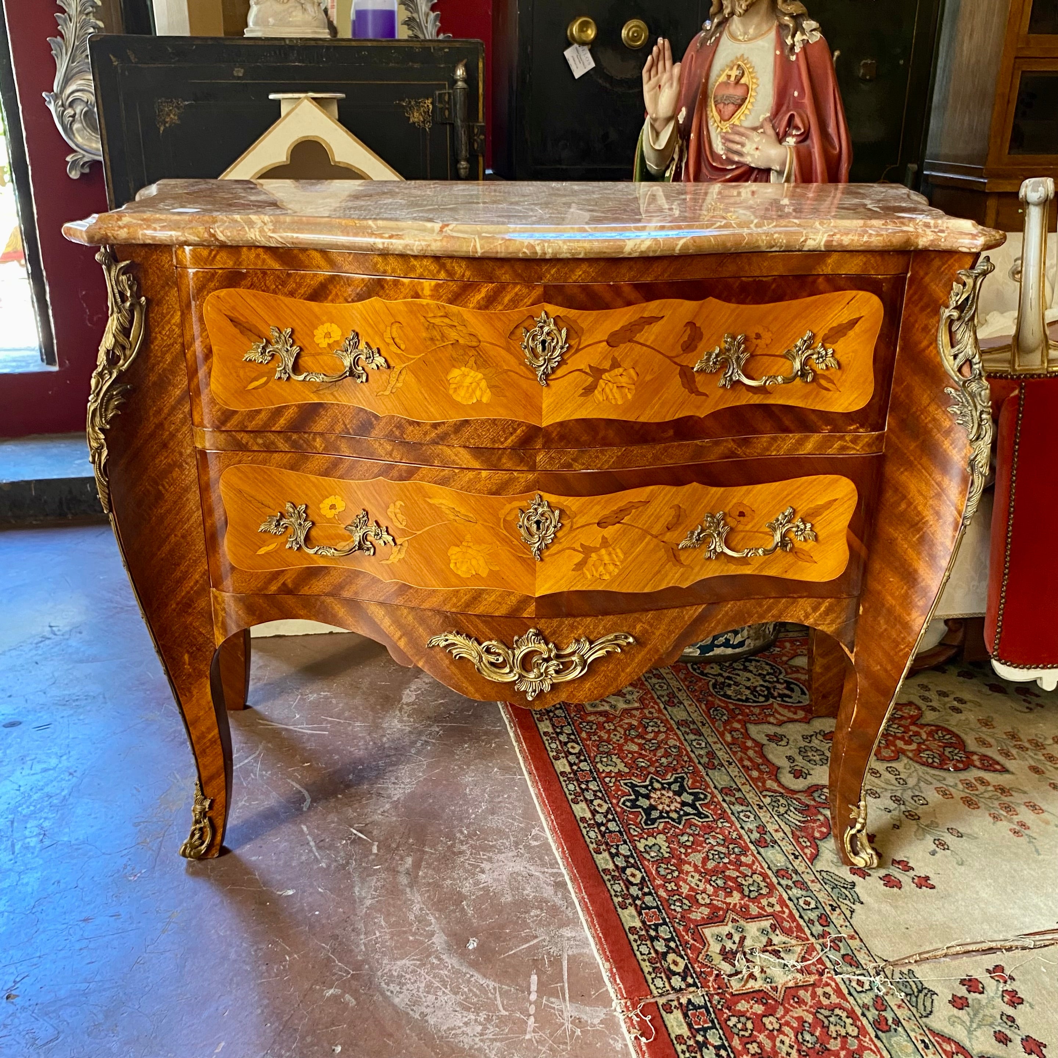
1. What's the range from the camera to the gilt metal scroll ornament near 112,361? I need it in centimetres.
185.9 cm.
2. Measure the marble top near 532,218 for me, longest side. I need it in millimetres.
1083 mm.
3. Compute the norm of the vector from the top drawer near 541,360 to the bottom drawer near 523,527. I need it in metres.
0.208 m.
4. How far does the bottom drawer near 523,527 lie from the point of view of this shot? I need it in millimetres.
1869 mm.
